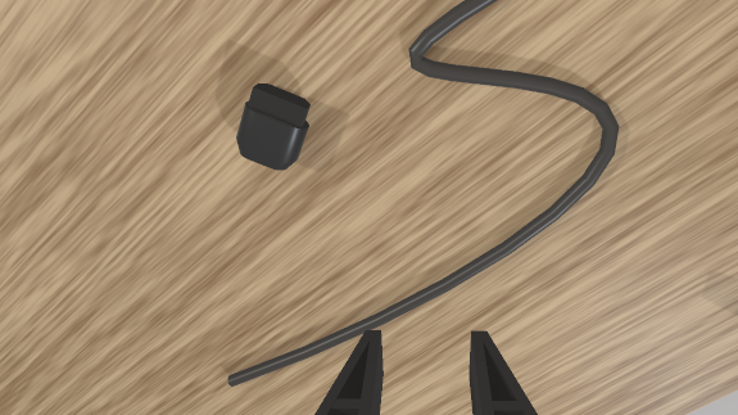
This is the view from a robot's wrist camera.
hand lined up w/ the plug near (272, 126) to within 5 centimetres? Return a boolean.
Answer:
false
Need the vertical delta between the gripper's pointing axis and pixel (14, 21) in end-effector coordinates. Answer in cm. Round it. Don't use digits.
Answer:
six centimetres up
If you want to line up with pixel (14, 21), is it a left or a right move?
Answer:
left
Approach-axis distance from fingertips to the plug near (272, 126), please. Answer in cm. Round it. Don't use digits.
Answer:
eleven centimetres
